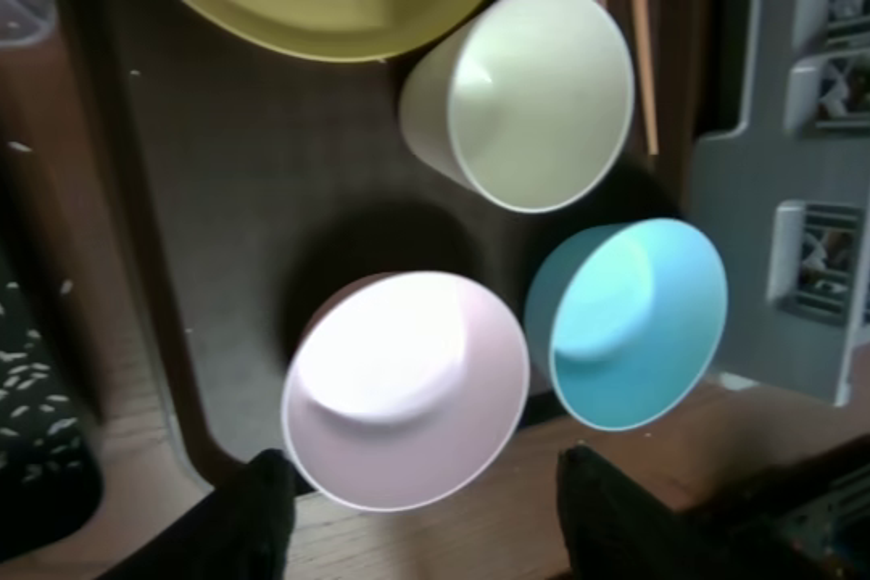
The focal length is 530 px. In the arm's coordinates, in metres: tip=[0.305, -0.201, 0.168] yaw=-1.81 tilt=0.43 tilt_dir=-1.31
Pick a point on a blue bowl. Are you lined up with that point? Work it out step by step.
Blue bowl: pixel (625, 314)
Spot straight below the gripper: (283, 274)
Offset right in the image: about 0.212 m
Offset up in the image: about -0.042 m
Image right, in the arm's axes = (cos(yaw), sin(yaw)) = (cos(-1.81), sin(-1.81)) = (-0.237, -0.972)
Image up, in the arm's axes = (-sin(yaw), cos(yaw)) = (0.972, -0.237)
Move = offset right * image right + offset up * image up = 0.212 * (-0.237, -0.972) + (-0.042) * (0.972, -0.237) = (-0.091, -0.196) m
New position = tip + move = (0.305, -0.201) + (-0.091, -0.196) = (0.214, -0.397) m
Length of the move = sqrt((-0.091)^2 + (-0.196)^2) = 0.216 m
Lined up (within 0.02 m)? 0.216 >= 0.02, so no
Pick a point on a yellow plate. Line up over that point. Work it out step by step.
Yellow plate: pixel (339, 31)
Spot straight below the gripper: (283, 274)
Offset right in the image: about 0.029 m
Offset up in the image: about 0.109 m
Image right, in the arm's axes = (cos(yaw), sin(yaw)) = (cos(-1.81), sin(-1.81)) = (-0.237, -0.972)
Image up, in the arm's axes = (-sin(yaw), cos(yaw)) = (0.972, -0.237)
Move = offset right * image right + offset up * image up = 0.029 * (-0.237, -0.972) + 0.109 * (0.972, -0.237) = (0.099, -0.054) m
New position = tip + move = (0.305, -0.201) + (0.099, -0.054) = (0.404, -0.255) m
Length of the move = sqrt(0.099^2 + (-0.054)^2) = 0.113 m
Already lined up (within 0.02 m)? 0.113 >= 0.02, so no
